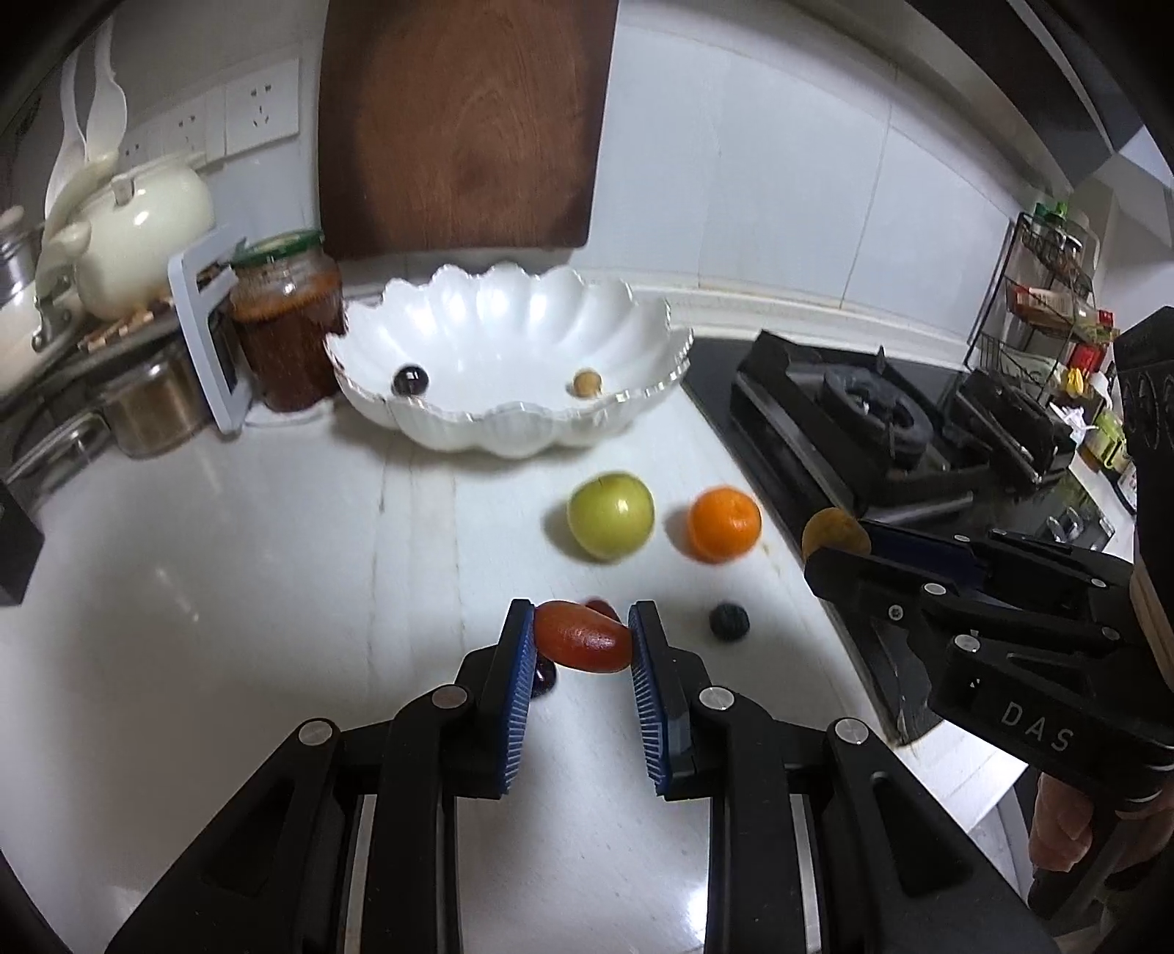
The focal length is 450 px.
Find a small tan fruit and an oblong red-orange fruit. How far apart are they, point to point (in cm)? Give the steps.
Small tan fruit: pixel (587, 384), depth ≈ 34.6 cm
Oblong red-orange fruit: pixel (582, 638), depth ≈ 11.1 cm
Gap across the image ≈ 12.5 cm
Depth gap = 34.6 - 11.1 = 23.5 cm
Distance = √(gap across the image² + depth gap²) = √(12.5² + 23.5²) = 26.6 cm
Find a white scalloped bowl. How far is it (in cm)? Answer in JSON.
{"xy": [505, 323], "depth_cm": 42.9}
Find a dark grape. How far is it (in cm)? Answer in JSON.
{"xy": [409, 381], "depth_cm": 32.8}
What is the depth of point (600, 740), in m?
0.183
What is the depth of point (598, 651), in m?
0.111
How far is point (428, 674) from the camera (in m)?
0.196
